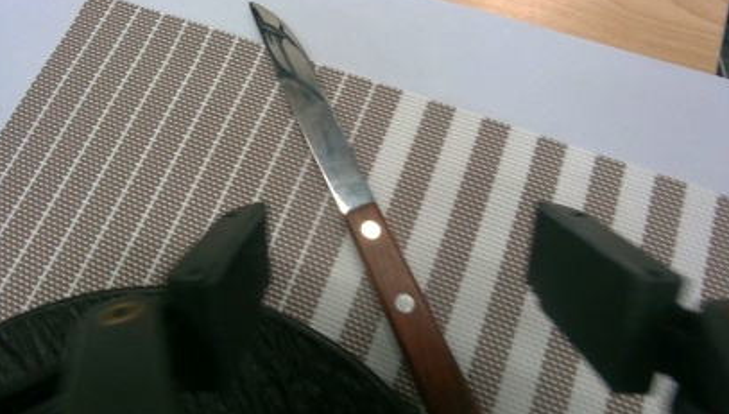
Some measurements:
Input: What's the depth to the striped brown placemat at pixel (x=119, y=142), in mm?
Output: Approx. 156 millimeters
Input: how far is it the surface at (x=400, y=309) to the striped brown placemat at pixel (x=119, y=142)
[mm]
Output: Approx. 129 millimeters
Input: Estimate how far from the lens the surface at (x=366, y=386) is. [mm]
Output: Approx. 110 millimeters
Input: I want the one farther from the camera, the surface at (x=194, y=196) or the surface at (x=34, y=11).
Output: The surface at (x=34, y=11)
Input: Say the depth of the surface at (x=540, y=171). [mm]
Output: Approx. 148 millimeters
